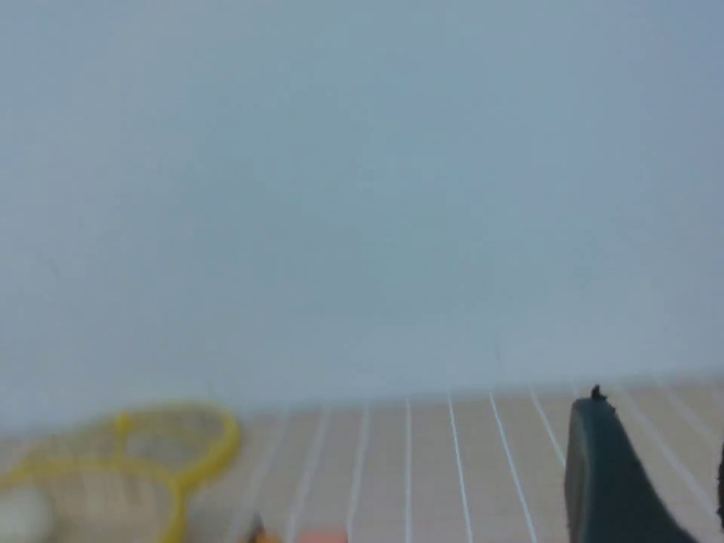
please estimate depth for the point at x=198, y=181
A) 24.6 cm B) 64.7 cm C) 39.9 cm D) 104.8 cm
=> B
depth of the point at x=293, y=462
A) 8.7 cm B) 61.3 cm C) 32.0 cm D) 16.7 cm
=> B
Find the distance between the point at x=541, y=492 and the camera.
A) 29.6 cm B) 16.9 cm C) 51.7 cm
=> C
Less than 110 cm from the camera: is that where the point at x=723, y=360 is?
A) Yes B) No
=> A
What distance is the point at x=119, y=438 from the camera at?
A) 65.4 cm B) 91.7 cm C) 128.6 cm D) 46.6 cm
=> A
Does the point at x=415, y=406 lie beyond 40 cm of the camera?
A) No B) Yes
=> B
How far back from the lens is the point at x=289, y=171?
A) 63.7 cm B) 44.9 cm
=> A
